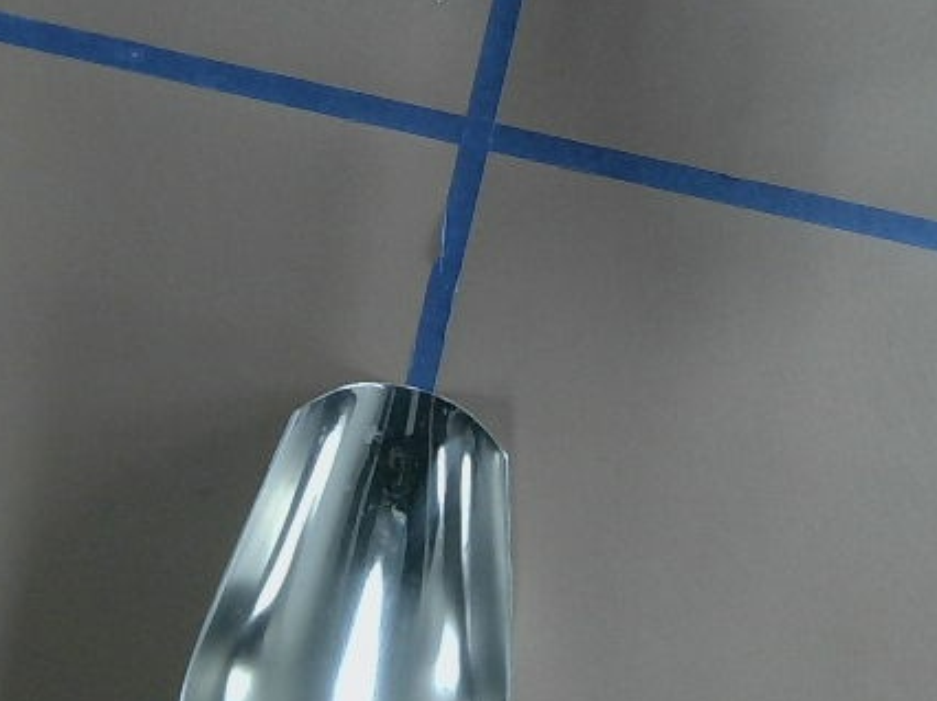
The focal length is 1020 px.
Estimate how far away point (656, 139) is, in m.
0.346
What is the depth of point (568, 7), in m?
0.346
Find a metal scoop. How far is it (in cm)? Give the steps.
Pixel: (346, 686)
Endpoints: (214, 601), (511, 601)
Apparent size = 511 − 214 = 297 px
Physical size ≈ 9.2 cm
Depth = focal length × physical size / apparent size = 1020 × 9.2 / 297 = 31.6 cm
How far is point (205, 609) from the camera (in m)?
0.337
